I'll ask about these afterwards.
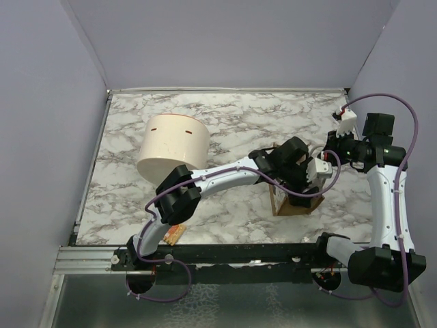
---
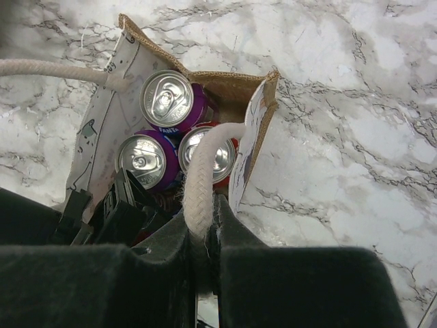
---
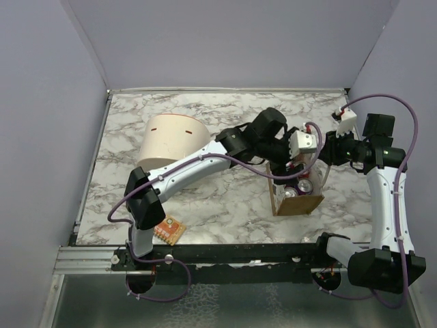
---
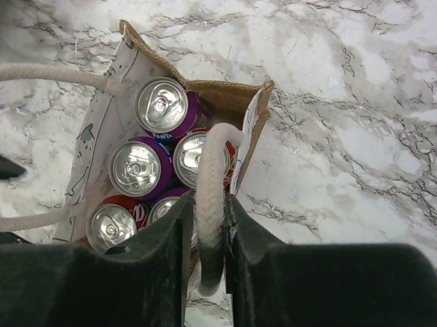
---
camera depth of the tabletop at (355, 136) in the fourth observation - 342 millimetres
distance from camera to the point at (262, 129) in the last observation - 357 millimetres
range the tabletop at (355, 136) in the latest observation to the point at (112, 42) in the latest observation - 356 millimetres
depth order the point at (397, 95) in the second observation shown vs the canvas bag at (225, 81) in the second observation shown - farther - the point at (397, 95) in the second observation shown
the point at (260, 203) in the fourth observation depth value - 360 millimetres
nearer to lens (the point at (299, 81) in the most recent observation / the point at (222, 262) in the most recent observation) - the point at (222, 262) in the most recent observation
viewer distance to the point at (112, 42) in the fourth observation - 381 millimetres
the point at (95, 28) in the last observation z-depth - 383 millimetres
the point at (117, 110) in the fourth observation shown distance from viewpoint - 262 millimetres
